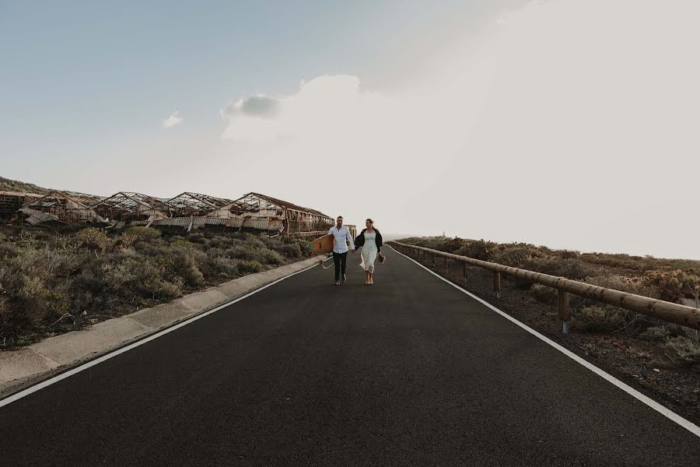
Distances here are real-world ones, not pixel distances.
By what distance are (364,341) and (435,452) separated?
313 centimetres

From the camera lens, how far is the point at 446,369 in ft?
15.4

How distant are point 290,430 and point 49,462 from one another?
5.78 ft

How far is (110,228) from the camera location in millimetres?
37812

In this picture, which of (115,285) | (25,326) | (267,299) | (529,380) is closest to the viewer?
(529,380)

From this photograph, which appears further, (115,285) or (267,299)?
(267,299)

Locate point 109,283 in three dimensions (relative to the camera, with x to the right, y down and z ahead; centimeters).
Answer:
(-538, 112, 849)

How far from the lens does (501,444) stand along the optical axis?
296cm

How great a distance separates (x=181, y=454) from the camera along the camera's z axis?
2855 millimetres

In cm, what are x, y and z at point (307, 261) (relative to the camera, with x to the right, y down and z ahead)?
(-266, 178, 2386)

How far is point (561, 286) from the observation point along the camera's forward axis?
6961mm

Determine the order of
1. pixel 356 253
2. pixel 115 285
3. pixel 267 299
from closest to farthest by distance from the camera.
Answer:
1. pixel 115 285
2. pixel 267 299
3. pixel 356 253

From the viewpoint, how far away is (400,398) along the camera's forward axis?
3820 mm

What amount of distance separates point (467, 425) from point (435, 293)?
787 centimetres

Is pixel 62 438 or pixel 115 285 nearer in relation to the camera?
pixel 62 438

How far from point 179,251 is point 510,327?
35.7ft

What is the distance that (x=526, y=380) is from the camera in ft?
14.3

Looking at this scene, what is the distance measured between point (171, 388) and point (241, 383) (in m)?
0.74

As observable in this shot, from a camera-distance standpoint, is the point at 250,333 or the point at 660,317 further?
the point at 250,333

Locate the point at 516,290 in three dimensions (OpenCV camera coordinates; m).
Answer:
(5.13, 1.76, 11.68)

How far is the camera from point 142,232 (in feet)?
93.6

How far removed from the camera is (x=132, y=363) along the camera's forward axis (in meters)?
5.03

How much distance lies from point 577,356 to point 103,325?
7560mm
